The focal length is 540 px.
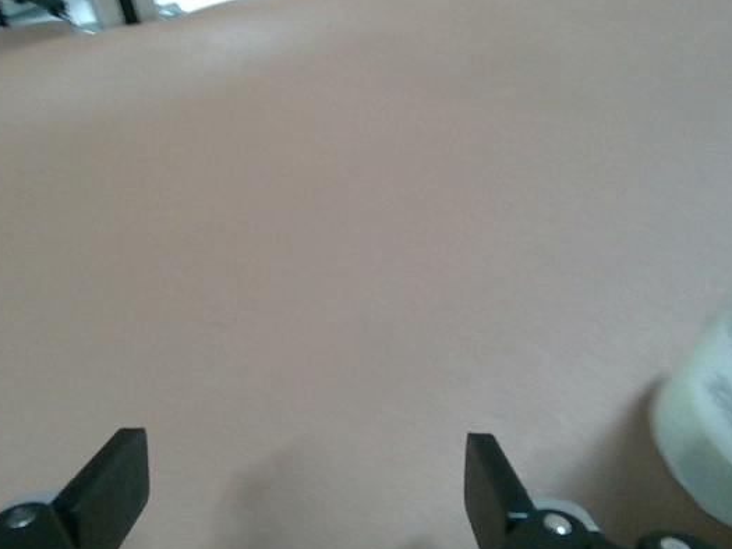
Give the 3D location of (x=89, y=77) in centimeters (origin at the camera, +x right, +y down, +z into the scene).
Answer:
(-17.5, -12.5, 33.0)

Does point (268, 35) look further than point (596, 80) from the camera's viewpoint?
Yes

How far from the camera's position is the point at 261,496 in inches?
7.18

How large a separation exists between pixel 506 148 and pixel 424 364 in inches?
5.69

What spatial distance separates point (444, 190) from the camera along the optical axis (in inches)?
11.08

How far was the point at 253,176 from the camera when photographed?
0.281m

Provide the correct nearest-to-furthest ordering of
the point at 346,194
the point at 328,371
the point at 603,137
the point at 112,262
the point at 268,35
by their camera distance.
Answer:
the point at 328,371
the point at 112,262
the point at 346,194
the point at 603,137
the point at 268,35

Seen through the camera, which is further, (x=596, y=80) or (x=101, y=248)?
(x=596, y=80)

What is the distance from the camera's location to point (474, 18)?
1.281 ft

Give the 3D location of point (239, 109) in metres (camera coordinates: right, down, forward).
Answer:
(-0.076, -0.098, 0.316)

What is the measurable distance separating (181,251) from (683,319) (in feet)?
0.730

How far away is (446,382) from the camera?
0.214 m

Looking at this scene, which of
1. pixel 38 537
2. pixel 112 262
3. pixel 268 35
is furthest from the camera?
pixel 268 35

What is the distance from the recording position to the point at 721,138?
312 mm

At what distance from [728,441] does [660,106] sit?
0.234 m

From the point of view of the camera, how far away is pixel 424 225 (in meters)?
0.267

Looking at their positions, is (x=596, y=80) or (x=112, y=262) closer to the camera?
(x=112, y=262)

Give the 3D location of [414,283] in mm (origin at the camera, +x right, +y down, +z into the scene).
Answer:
(22, 4, 246)

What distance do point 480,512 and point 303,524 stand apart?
0.221 ft

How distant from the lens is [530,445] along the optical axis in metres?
0.200

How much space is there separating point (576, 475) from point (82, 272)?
218 mm

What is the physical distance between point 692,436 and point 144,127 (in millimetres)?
296

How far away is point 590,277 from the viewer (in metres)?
0.247
